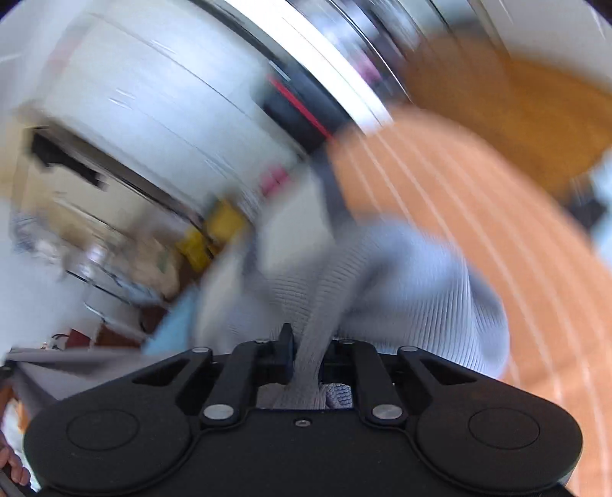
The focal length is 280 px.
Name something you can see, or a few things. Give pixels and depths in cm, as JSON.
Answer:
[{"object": "orange striped bedcover", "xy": [477, 214], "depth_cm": 20.7}]

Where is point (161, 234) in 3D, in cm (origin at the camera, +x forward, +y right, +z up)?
(195.7, -105.3, 22.8)

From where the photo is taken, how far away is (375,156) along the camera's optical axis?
0.330 m

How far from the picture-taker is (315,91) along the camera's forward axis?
32.69 inches

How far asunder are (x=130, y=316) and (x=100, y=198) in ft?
3.091

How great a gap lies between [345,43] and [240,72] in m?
0.692

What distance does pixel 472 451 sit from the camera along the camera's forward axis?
40 millimetres

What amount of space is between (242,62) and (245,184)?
809mm

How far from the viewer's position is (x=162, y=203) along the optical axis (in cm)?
175.1

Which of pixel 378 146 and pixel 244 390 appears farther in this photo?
pixel 378 146

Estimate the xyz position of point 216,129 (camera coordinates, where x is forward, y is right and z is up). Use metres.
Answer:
(1.555, -0.524, 0.831)

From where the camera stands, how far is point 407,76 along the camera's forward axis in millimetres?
1329

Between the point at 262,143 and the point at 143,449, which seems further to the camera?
the point at 262,143

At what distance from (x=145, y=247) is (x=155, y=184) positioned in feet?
1.363

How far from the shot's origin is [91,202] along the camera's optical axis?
1.662 m

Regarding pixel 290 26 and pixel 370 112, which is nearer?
pixel 290 26

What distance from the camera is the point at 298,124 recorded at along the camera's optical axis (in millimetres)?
901

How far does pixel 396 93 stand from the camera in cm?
127.5
